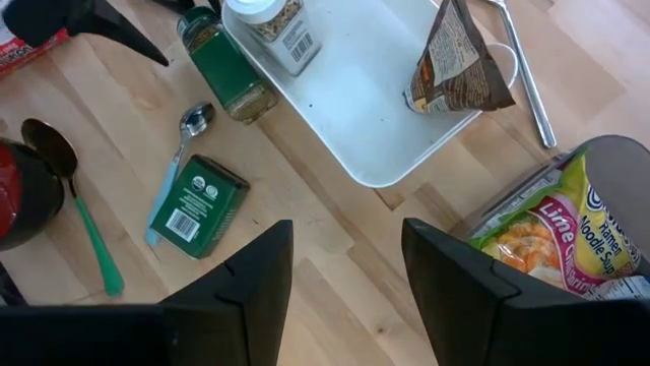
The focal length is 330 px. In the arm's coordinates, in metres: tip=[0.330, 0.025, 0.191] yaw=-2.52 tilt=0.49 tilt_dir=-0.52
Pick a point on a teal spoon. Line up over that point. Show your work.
Teal spoon: at (42, 137)
Spot straight below the gripper: (381, 217)
Offset right in the image ≈ -0.342 m
Offset up in the image ≈ 0.079 m
Image right, in the arm's axes = (cos(yaw), sin(yaw)) = (cos(-2.52), sin(-2.52)) = (-0.813, -0.582)
Image up, in the arm's axes = (-sin(yaw), cos(yaw)) = (0.582, -0.813)
Move = offset right · image right + offset up · image up = -0.342 · (-0.813, -0.582) + 0.079 · (0.582, -0.813) = (0.324, 0.135) m
Target = tip + move = (0.330, 0.025) + (0.324, 0.135) = (0.654, 0.160) m
Length of the move = √(0.324² + 0.135²) = 0.351 m
Lined up to begin with (within 0.02 m)? 0.351 ≥ 0.02, so no
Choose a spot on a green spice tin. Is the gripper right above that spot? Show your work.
Green spice tin: at (195, 217)
Spot straight below the gripper: (381, 217)
Offset right in the image ≈ -0.166 m
Offset up in the image ≈ 0.000 m
Image right, in the arm's axes = (cos(yaw), sin(yaw)) = (cos(-2.52), sin(-2.52)) = (-0.813, -0.582)
Image up, in the arm's axes = (-sin(yaw), cos(yaw)) = (0.582, -0.813)
Move = offset right · image right + offset up · image up = -0.166 · (-0.813, -0.582) + 0.000 · (0.582, -0.813) = (0.135, 0.097) m
Target = tip + move = (0.330, 0.025) + (0.135, 0.097) = (0.465, 0.122) m
Length of the move = √(0.135² + 0.097²) = 0.166 m
Lined up (within 0.02 m)? 0.166 ≥ 0.02, so no
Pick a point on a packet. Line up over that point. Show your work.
Packet: at (559, 239)
Spot straight below the gripper: (381, 217)
Offset right in the image ≈ 0.114 m
Offset up in the image ≈ -0.010 m
Image right, in the arm's axes = (cos(yaw), sin(yaw)) = (cos(-2.52), sin(-2.52)) = (-0.813, -0.582)
Image up, in the arm's axes = (-sin(yaw), cos(yaw)) = (0.582, -0.813)
Move = offset right · image right + offset up · image up = 0.114 · (-0.813, -0.582) + (-0.010) · (0.582, -0.813) = (-0.099, -0.058) m
Target = tip + move = (0.330, 0.025) + (-0.099, -0.058) = (0.231, -0.033) m
Length of the move = √((-0.099)² + (-0.058)²) = 0.115 m
Lined up to begin with (within 0.02 m)? 0.115 ≥ 0.02, so no
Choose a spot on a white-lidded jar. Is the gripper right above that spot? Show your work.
White-lidded jar: at (276, 19)
Spot straight below the gripper: (381, 217)
Offset right in the image ≈ -0.068 m
Offset up in the image ≈ 0.142 m
Image right, in the arm's axes = (cos(yaw), sin(yaw)) = (cos(-2.52), sin(-2.52)) = (-0.813, -0.582)
Image up, in the arm's axes = (-sin(yaw), cos(yaw)) = (0.582, -0.813)
Move = offset right · image right + offset up · image up = -0.068 · (-0.813, -0.582) + 0.142 · (0.582, -0.813) = (0.138, -0.076) m
Target = tip + move = (0.330, 0.025) + (0.138, -0.076) = (0.468, -0.051) m
Length of the move = √(0.138² + (-0.076)²) = 0.158 m
Lined up (within 0.02 m)? 0.158 ≥ 0.02, so no
